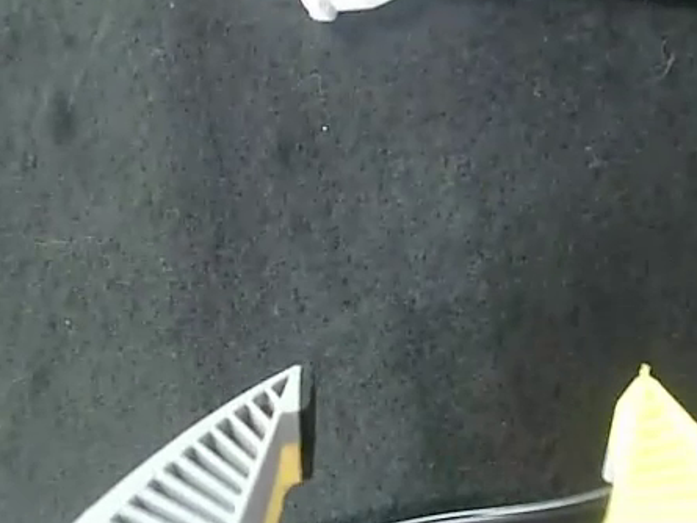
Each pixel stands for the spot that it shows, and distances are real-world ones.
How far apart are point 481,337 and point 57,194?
0.107 meters

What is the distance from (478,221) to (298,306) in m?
0.043

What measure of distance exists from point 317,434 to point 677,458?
7.5cm

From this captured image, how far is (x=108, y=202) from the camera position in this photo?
0.170m

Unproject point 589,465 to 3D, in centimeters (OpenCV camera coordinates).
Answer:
(4.6, 3.9, 13.7)

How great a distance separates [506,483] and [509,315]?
33 mm

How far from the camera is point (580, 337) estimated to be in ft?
0.456

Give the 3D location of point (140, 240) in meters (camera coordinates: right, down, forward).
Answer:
(-0.049, -0.005, 0.167)

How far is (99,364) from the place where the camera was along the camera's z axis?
16.8 centimetres

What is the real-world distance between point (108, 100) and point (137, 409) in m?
0.073

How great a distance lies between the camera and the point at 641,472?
9.9 centimetres

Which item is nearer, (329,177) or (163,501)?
(163,501)

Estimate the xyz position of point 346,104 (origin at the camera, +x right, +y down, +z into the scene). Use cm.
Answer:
(0.0, -3.4, 15.5)

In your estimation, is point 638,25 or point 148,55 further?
point 148,55

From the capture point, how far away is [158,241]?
16.5 centimetres

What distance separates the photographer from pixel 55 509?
170 mm

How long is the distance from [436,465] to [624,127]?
0.076 metres

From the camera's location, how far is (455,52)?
5.86 inches

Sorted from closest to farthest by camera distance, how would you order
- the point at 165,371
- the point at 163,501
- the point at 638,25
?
the point at 163,501 < the point at 638,25 < the point at 165,371

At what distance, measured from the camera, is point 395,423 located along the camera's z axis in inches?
5.82

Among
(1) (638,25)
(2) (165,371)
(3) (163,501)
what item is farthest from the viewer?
(2) (165,371)

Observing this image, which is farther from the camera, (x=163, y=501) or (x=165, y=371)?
(x=165, y=371)

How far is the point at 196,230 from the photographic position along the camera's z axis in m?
0.163
